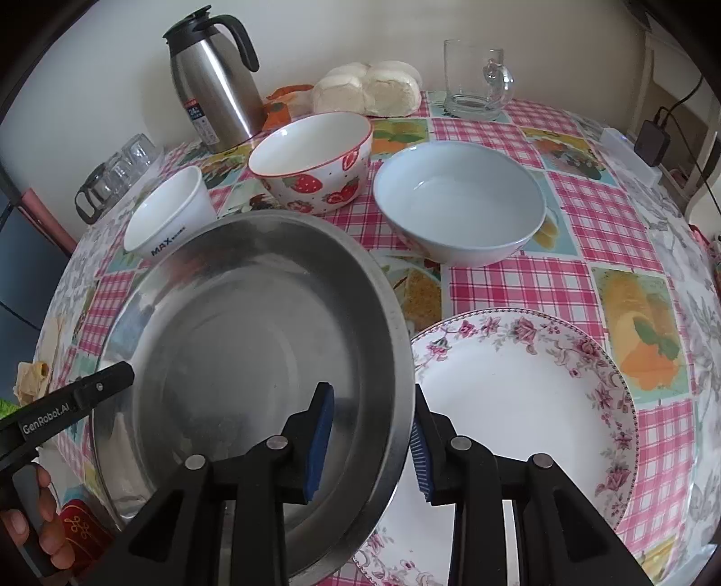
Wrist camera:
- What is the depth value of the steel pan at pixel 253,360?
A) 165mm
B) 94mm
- A) 165mm
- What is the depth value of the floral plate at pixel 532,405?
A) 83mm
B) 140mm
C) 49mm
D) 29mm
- B) 140mm
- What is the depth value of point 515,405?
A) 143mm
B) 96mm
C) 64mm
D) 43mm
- A) 143mm
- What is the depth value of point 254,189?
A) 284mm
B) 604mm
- A) 284mm
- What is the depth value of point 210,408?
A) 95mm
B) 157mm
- B) 157mm
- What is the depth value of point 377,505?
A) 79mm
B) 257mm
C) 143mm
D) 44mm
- A) 79mm
